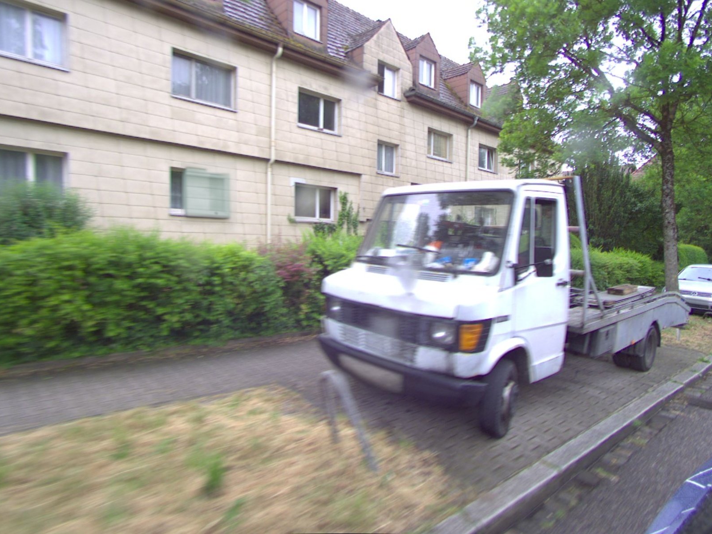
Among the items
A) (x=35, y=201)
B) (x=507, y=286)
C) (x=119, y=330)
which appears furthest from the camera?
(x=35, y=201)

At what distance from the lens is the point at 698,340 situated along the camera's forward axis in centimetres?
827

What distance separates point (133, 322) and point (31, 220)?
11.2ft

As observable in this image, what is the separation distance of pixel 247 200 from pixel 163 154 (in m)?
2.37

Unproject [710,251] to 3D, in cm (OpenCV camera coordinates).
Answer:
(2268, -98, 2882)

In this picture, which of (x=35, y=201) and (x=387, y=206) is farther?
(x=35, y=201)

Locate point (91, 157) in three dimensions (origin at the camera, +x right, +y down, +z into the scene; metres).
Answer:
(-5.57, -2.22, 9.13)

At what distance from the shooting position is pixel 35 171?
29.1 feet

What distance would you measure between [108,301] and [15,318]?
84 centimetres

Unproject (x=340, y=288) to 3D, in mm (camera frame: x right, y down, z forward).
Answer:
(-144, 197, 4168)

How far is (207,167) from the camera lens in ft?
35.7

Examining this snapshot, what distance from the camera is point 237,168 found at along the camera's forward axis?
11.5m

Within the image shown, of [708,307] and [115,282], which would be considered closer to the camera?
[115,282]

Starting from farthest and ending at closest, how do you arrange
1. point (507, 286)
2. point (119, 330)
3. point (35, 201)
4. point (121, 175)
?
1. point (121, 175)
2. point (35, 201)
3. point (119, 330)
4. point (507, 286)

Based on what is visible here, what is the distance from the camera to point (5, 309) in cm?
424

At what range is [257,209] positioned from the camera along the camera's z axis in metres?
11.9

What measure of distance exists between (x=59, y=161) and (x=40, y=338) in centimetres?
598

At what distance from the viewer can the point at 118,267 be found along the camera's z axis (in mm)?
4946

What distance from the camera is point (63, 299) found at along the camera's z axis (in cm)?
455

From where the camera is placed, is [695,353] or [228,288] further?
[695,353]

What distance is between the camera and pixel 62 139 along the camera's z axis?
8776 mm

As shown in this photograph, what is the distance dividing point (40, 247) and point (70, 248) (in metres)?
0.29

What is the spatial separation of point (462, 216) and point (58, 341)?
4680 mm
